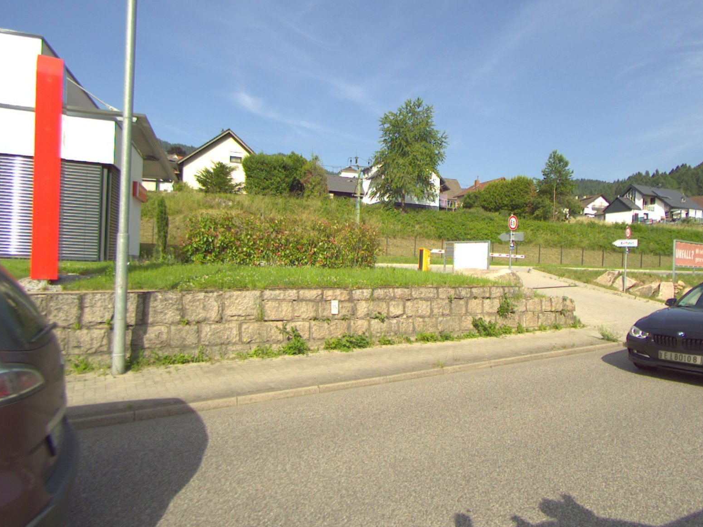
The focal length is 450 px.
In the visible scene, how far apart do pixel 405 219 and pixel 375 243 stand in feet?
135

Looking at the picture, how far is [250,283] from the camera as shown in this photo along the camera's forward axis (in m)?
7.24

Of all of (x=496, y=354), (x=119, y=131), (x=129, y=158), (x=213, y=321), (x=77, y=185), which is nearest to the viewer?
(x=119, y=131)

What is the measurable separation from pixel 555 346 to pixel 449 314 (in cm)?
197

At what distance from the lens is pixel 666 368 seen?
6613mm

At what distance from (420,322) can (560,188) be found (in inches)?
2582

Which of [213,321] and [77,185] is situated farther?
[77,185]

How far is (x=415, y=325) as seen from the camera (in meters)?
8.23

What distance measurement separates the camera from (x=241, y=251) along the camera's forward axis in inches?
438

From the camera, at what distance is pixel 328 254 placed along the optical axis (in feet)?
39.6

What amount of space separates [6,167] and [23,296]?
10.6 metres

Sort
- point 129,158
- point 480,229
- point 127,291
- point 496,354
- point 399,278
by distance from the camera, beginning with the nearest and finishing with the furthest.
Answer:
1. point 127,291
2. point 496,354
3. point 399,278
4. point 129,158
5. point 480,229

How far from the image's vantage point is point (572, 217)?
219ft

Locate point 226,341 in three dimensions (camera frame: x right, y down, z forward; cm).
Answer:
(-178, 107, 641)

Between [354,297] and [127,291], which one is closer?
[127,291]

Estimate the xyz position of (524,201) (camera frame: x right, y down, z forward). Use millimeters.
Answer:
(27763, -9547, 71193)

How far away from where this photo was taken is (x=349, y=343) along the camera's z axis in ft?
24.8

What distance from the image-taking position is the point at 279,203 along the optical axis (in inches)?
1904

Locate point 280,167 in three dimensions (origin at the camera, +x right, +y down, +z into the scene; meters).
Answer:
(-8.13, -10.57, 51.72)

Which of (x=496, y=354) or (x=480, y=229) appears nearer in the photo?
(x=496, y=354)

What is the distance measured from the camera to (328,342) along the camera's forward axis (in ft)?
24.1

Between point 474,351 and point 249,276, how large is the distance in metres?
3.96

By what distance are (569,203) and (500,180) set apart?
14428 mm
